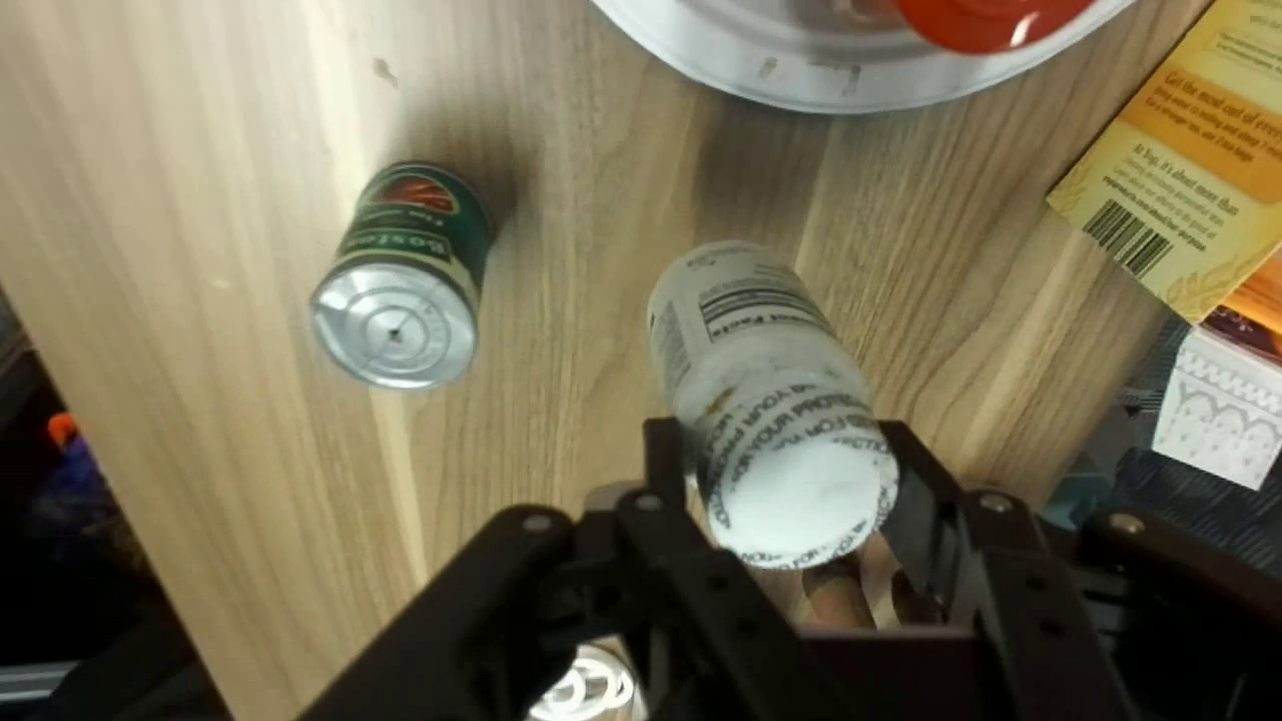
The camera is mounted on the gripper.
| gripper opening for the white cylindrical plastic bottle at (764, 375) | 4 centimeters |
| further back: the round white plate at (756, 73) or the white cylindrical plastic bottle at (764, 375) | The round white plate |
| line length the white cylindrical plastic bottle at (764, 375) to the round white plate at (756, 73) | 11 centimeters |
